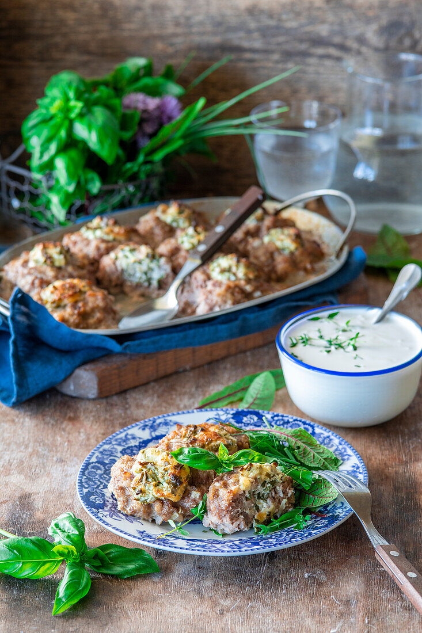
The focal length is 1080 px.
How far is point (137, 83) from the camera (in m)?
1.184
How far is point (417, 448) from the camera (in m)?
0.802
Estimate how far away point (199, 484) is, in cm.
70.7
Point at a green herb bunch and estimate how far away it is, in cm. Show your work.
Pixel: (107, 131)
Opposite edges: (31, 156), (295, 68)
Size in the image = √((295 - 31)² + (156 - 68)²) = 278 px
True size ≈ 28.5 cm
Distance = focal length × true size / size in the image = 1080 × 28.5 / 278 = 110.7 cm
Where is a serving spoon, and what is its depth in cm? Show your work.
Pixel: (194, 261)
Opposite edges: (126, 328), (260, 189)
Size in the image = √((260 - 126)² + (328 - 189)²) = 193 px
True size ≈ 17.4 cm
Distance = focal length × true size / size in the image = 1080 × 17.4 / 193 = 97.4 cm
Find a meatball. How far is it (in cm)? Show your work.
Pixel: (155, 503)
Opposite edges: (108, 484), (202, 495)
Size in the image = √((202 - 108)² + (495 - 484)²) = 95 px
True size ≈ 6.1 cm
Distance = focal length × true size / size in the image = 1080 × 6.1 / 95 = 69.3 cm
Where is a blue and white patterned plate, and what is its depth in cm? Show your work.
Pixel: (196, 530)
Opposite edges: (77, 484), (366, 481)
Size in the image = √((366 - 77)² + (484 - 481)²) = 289 px
True size ≈ 19.1 cm
Distance = focal length × true size / size in the image = 1080 × 19.1 / 289 = 71.4 cm
